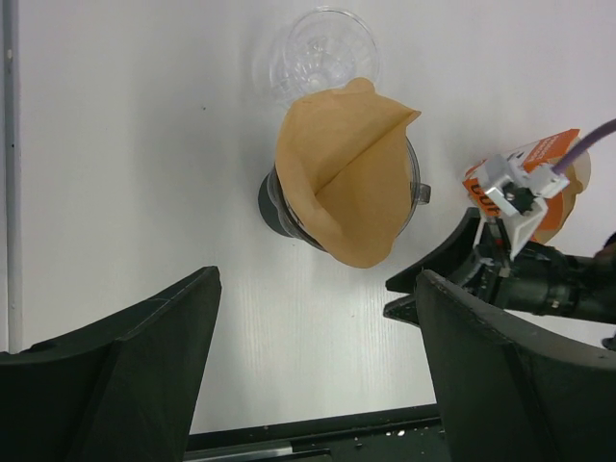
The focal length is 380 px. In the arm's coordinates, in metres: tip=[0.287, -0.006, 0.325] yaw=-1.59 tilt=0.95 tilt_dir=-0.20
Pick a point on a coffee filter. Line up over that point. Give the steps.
Coffee filter: at (346, 174)
Where the gripper would land: (256, 263)
Gap right in the image ≈ 0.056 m
Gap up in the image ≈ 0.071 m
Image right, in the arm's axes = (cos(yaw), sin(yaw)) = (cos(-1.59), sin(-1.59)) = (-0.019, -1.000)
Image up, in the arm's axes = (-sin(yaw), cos(yaw)) = (1.000, -0.019)
Move = gap right × image right + gap up × image up = 0.056 × (-0.019, -1.000) + 0.071 × (1.000, -0.019) = (0.070, -0.057) m
Goal = tip + move = (0.287, -0.006) + (0.070, -0.057) = (0.357, -0.063) m
Distance to move = √(0.070² + (-0.057)²) = 0.090 m
Already lined up (within 0.02 m)? 0.090 ≥ 0.02, so no
